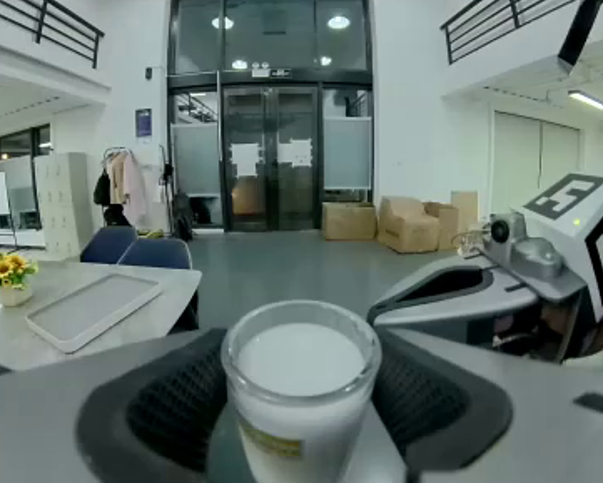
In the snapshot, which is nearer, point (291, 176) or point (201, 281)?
point (201, 281)

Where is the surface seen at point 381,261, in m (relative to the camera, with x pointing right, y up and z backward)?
(1.004, -0.263, -3.102)

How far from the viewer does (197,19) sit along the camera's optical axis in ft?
10.793

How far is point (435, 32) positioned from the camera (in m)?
3.291

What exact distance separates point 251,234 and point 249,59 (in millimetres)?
3061

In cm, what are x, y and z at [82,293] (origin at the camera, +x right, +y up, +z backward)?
(-75.1, -20.0, -71.0)

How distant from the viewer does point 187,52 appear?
3.464 m

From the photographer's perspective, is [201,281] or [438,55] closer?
[201,281]

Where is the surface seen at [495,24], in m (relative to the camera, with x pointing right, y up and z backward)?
(2.824, 3.006, -2.277)

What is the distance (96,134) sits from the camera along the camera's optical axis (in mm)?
3361

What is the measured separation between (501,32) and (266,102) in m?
3.805

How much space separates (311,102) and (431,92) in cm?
215.7

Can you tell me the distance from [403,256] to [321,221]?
1685 mm

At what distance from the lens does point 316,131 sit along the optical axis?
13.154ft

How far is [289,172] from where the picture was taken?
13.749ft

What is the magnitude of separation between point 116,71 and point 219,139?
225.4 cm

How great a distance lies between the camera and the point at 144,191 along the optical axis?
11.825ft

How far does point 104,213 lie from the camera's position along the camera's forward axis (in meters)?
3.248

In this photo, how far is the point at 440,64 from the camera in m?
3.496

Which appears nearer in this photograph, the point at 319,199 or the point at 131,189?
the point at 131,189

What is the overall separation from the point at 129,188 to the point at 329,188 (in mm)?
3256
